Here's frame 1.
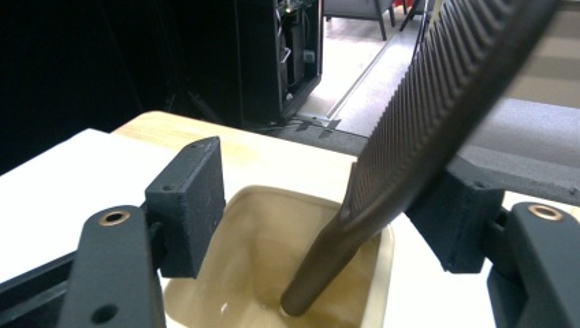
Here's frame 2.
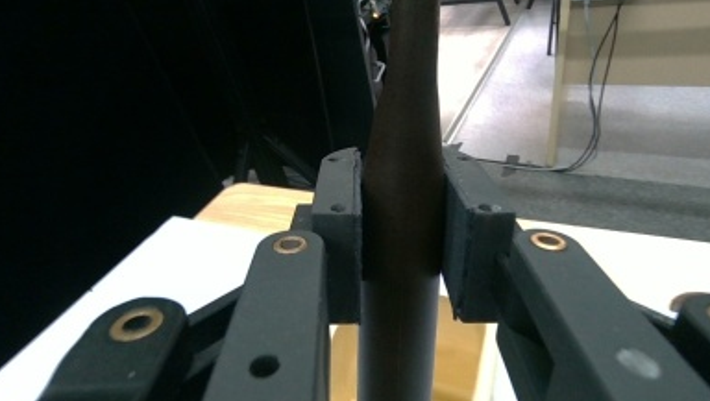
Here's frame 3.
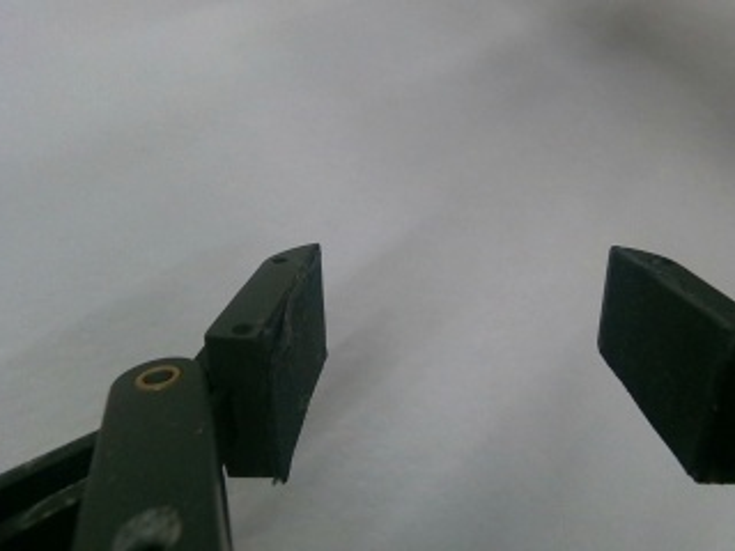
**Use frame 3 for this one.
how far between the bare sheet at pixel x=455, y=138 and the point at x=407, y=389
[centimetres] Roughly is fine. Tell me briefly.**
Looks like 10 centimetres.

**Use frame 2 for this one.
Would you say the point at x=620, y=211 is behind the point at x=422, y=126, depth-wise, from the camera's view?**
yes

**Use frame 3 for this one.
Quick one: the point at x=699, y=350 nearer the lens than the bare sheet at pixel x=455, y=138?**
yes

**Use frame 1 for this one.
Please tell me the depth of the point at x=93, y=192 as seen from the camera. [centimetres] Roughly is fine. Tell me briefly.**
Approximately 32 centimetres.

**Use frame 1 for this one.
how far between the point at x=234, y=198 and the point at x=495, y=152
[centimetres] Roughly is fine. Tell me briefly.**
About 166 centimetres.

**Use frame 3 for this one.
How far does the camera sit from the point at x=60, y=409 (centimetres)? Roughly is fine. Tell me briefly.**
Looks like 13 centimetres.

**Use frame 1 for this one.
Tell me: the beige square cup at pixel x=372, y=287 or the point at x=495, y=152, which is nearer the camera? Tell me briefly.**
The beige square cup at pixel x=372, y=287, it seems.

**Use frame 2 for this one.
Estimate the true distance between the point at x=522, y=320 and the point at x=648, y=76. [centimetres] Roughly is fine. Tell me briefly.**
Roughly 142 centimetres in a straight line.

